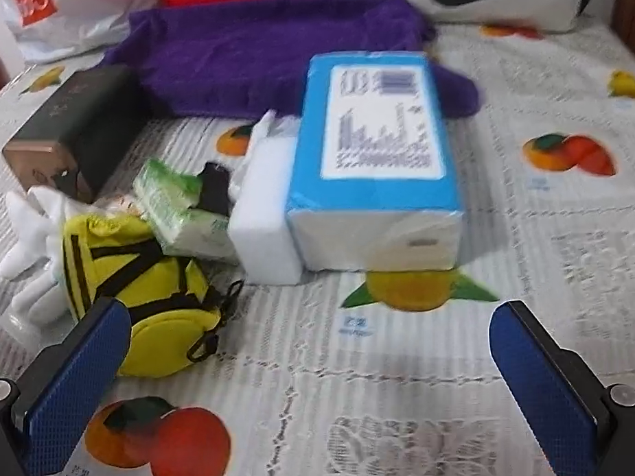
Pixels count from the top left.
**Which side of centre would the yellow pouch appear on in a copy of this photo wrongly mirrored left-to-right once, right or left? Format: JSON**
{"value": "right"}

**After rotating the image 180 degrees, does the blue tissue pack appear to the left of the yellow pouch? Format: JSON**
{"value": "yes"}

